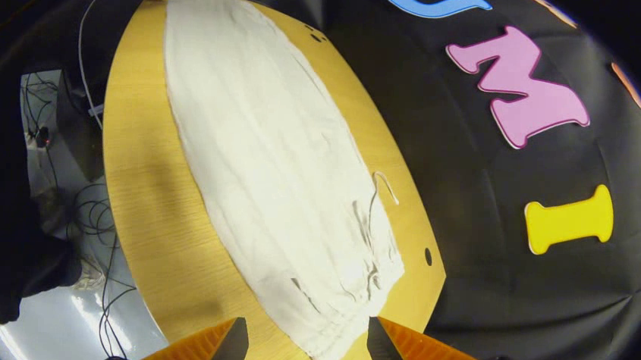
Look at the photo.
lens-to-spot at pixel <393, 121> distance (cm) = 79
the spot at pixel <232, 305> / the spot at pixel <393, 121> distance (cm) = 77
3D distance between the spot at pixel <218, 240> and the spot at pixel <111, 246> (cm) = 71
